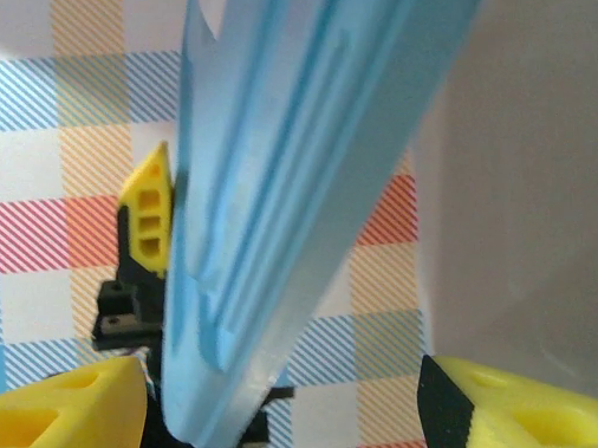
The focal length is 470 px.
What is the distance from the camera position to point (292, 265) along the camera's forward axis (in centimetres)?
8.5

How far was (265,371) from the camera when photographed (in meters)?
0.11

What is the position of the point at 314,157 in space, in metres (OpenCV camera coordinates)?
(0.002, -0.010, 0.071)

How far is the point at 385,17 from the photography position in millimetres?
58

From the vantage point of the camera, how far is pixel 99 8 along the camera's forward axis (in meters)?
0.55

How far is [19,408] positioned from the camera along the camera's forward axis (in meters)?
0.07

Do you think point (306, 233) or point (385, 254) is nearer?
point (306, 233)

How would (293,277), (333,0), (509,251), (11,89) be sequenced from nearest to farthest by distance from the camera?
(333,0)
(293,277)
(509,251)
(11,89)

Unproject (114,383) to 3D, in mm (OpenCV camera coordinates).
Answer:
(-31, 27, 78)

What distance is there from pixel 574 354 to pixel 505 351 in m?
0.05

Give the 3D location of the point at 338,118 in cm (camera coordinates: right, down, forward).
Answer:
(0.6, -1.5, 6.7)

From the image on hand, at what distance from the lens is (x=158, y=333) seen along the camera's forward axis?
0.23 metres

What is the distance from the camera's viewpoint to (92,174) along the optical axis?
21.93 inches

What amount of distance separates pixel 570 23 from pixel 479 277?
0.538ft

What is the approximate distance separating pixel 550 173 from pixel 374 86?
11.46 inches

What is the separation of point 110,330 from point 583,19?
1.048ft

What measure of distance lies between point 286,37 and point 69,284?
1.861 ft

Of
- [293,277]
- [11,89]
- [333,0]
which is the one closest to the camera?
[333,0]

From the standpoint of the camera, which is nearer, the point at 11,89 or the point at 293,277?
the point at 293,277

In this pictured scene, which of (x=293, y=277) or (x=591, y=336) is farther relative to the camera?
(x=591, y=336)

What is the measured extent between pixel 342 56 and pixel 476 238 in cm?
27.1

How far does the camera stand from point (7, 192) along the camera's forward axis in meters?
0.55

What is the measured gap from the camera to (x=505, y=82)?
0.29 meters
